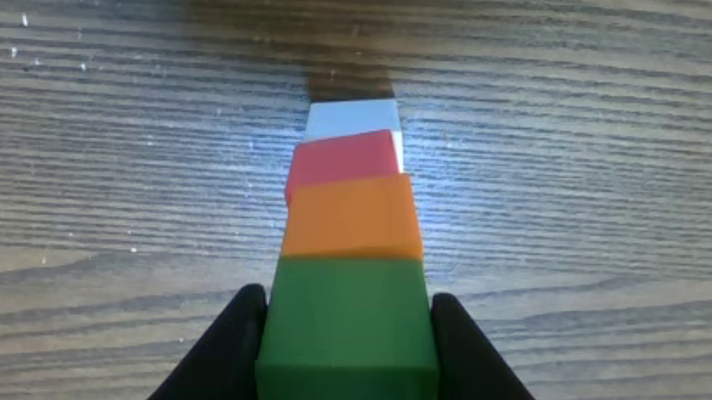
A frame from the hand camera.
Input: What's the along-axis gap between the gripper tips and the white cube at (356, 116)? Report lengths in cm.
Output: Approximately 7.2cm.
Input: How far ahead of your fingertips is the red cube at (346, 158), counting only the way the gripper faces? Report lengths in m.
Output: 0.045m or so.
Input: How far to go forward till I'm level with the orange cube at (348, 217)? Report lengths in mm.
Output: 20mm in the pointing direction.
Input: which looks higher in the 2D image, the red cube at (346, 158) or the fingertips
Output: The red cube at (346, 158) is higher in the 2D image.
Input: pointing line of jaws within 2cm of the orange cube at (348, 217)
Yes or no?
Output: yes
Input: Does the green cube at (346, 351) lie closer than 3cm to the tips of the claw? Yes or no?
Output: yes
